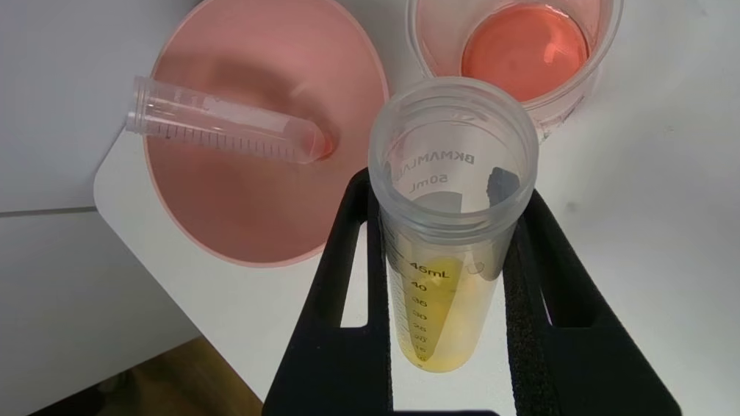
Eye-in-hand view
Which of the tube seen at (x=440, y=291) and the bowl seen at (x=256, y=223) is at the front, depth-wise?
That's the tube.
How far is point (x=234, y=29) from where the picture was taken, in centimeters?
I'd estimate 27.7 centimeters.
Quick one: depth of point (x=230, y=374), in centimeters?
The depth is 132.1 centimeters.
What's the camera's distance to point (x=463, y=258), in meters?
Around 0.102 meters.
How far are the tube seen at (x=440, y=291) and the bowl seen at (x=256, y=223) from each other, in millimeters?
It's about 199 millimeters.
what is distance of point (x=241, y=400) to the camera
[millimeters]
1316 millimeters or so.
